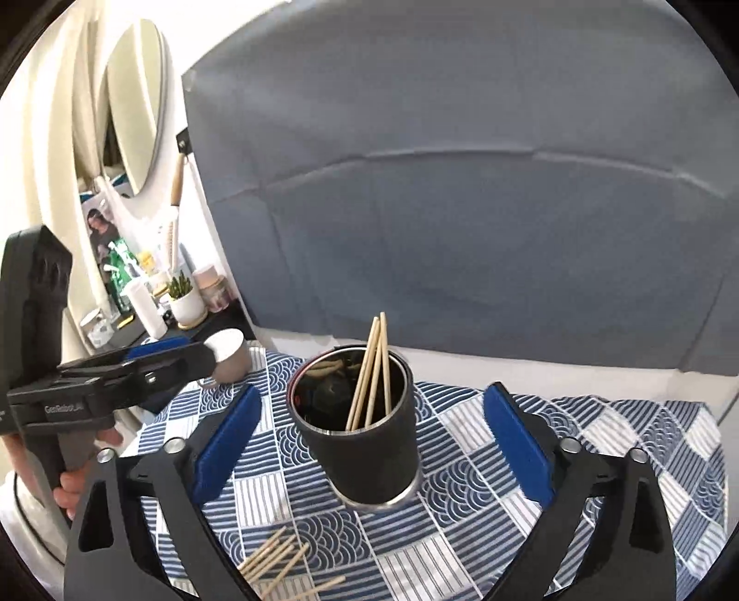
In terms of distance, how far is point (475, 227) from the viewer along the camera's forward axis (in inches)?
12.73

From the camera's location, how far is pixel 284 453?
0.34 metres

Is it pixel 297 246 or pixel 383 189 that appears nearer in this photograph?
pixel 383 189

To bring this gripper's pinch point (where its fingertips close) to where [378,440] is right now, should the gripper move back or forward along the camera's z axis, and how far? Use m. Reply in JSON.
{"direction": "forward", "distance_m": 0.066}

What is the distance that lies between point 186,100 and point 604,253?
763 millimetres

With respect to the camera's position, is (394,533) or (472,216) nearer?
(394,533)

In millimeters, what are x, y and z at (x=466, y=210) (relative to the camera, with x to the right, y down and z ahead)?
(120, -118, 317)

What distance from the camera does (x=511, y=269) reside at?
0.33 meters

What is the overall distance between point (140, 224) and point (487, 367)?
1016mm

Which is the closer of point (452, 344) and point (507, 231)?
point (507, 231)

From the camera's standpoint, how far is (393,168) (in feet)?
1.06

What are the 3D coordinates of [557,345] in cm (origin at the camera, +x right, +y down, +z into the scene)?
(28.5, 5.6, 35.8)

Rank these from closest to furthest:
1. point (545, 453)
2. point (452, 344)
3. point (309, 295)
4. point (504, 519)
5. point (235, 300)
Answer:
1. point (545, 453)
2. point (504, 519)
3. point (452, 344)
4. point (309, 295)
5. point (235, 300)

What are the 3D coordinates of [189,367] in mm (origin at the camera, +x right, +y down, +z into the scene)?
(-85, 28, 114)

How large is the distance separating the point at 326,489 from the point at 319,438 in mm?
160

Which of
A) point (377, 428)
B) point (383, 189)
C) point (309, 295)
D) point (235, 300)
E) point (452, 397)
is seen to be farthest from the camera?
point (235, 300)

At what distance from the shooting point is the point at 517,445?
7.8 cm

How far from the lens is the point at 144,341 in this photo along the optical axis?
20.62 inches

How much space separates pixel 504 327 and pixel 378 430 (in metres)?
0.28

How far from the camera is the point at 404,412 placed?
20.4 centimetres

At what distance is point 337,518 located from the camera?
0.26m

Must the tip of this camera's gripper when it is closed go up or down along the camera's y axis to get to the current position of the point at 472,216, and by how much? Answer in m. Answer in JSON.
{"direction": "up", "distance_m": 0.148}

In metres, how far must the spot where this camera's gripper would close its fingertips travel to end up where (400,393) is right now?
0.12

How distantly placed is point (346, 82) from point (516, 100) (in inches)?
8.22

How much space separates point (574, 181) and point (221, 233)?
2.028 ft

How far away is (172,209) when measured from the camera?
457mm

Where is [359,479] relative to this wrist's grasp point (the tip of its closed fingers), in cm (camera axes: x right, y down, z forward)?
(-0.9, 11.7, 9.4)
